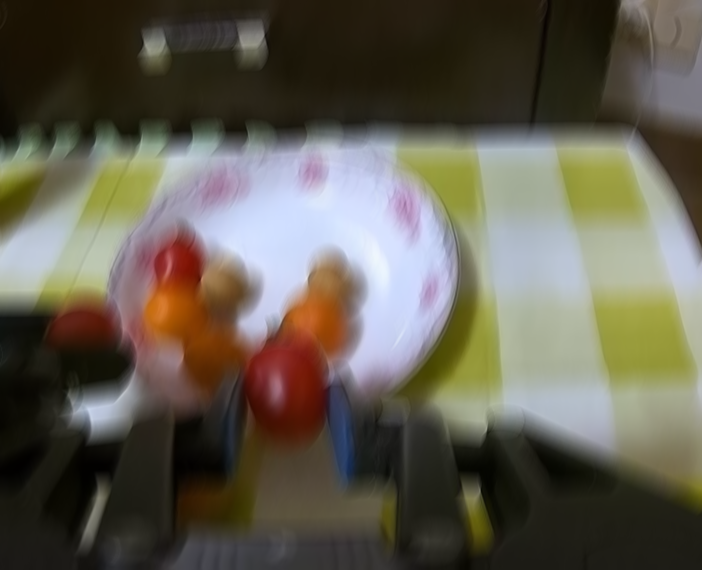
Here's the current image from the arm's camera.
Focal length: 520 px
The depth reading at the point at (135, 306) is 26.6 centimeters.
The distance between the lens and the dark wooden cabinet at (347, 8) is 30.6 centimeters.
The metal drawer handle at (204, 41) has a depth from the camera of 31.4 centimeters.
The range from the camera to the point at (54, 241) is 32.9 centimeters.
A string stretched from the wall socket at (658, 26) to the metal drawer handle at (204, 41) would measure 66.8 centimeters.
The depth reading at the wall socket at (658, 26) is 60.7 centimeters.
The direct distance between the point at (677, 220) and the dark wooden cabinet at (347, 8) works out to 25.8 centimeters.
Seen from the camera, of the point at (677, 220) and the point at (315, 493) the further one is the point at (677, 220).
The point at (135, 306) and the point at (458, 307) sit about 17.5 centimeters from each other.
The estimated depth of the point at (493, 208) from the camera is 32.1 centimeters.
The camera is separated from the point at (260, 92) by 36.2 centimeters.
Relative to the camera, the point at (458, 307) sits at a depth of 28.3 centimeters.
